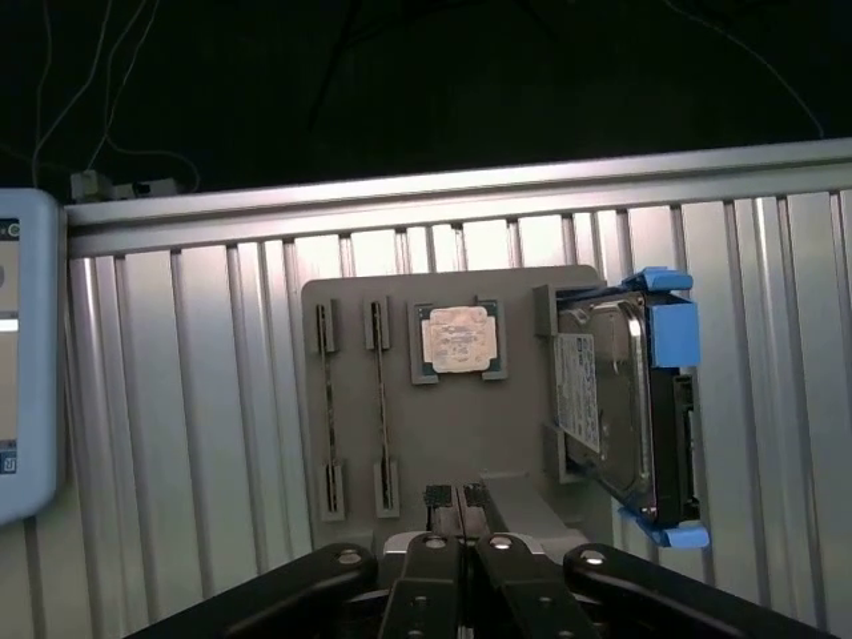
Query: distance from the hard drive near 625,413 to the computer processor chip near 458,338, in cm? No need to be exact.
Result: around 14 centimetres
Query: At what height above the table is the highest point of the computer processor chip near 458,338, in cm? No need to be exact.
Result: around 2 centimetres
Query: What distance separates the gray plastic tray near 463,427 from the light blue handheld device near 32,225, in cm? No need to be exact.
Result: around 32 centimetres
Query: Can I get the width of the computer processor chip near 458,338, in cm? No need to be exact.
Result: around 5 centimetres
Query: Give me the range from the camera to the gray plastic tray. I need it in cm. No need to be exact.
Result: around 36 centimetres
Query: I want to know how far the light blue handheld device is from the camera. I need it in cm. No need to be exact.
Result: around 34 centimetres
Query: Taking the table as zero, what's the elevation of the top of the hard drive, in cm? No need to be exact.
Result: around 16 centimetres
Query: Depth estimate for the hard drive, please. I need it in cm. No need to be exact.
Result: around 23 centimetres
